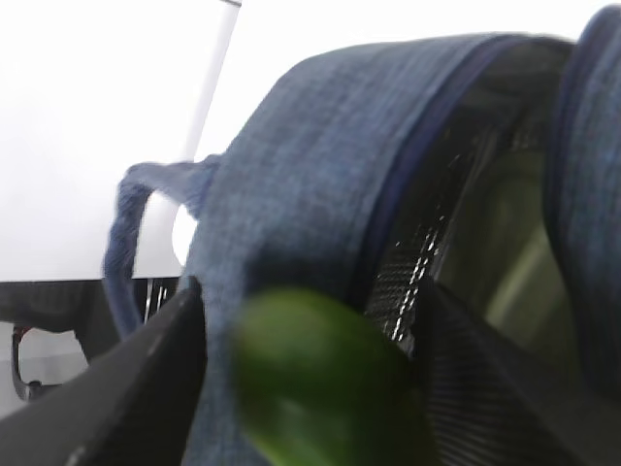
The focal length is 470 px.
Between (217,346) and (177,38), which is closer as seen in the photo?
(217,346)

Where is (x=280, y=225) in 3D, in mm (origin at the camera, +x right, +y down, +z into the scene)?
(-8, 3, 117)

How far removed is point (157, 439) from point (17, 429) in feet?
0.09

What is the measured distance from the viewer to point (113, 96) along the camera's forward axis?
22.40 inches

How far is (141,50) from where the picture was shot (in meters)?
0.56

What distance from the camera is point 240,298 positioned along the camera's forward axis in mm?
123

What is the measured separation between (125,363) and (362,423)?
48 millimetres

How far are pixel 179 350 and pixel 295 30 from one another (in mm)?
439

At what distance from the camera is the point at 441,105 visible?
10.8 cm

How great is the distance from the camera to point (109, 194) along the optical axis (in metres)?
0.64

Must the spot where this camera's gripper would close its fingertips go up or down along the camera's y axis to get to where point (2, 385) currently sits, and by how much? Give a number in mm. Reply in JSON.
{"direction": "down", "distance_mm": 490}

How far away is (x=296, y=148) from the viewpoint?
119mm

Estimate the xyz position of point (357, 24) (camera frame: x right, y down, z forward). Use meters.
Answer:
(0.038, -0.162, 0.405)

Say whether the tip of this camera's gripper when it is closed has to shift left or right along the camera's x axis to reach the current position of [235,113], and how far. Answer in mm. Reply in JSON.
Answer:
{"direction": "left", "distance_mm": 92}

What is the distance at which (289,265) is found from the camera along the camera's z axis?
115 millimetres

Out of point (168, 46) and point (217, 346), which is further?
point (168, 46)

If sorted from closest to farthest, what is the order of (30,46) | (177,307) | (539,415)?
1. (539,415)
2. (177,307)
3. (30,46)

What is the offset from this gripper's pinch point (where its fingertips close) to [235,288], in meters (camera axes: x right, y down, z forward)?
(-0.019, -0.006, 0.003)

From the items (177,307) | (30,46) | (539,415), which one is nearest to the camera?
(539,415)

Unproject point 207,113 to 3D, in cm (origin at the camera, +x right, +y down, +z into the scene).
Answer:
(-14.3, -13.8, 64.5)

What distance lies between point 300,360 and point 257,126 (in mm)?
62

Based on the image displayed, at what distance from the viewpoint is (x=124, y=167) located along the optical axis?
628mm

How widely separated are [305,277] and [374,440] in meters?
0.04

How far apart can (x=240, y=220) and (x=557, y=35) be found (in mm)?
236

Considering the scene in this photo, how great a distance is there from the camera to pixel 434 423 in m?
0.10

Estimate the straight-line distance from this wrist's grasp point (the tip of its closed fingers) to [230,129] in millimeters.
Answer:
488

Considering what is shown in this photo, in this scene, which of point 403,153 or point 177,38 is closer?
point 403,153
